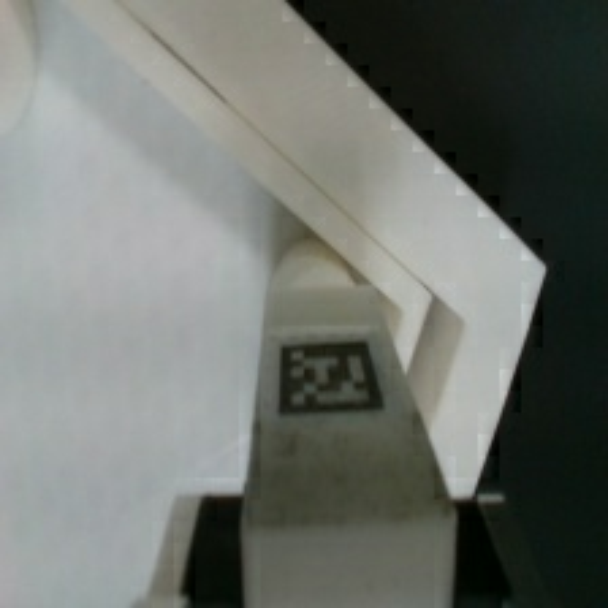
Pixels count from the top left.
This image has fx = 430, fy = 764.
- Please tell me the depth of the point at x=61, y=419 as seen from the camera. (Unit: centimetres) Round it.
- 15 cm.
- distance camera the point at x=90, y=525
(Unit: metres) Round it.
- 0.16 m.
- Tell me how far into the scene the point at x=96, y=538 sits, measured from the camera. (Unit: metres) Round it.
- 0.16 m.
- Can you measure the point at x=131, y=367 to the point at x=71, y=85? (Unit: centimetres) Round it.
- 5 cm.
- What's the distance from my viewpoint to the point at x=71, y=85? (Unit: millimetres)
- 135 mm.
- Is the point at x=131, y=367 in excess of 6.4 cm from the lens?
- Yes.
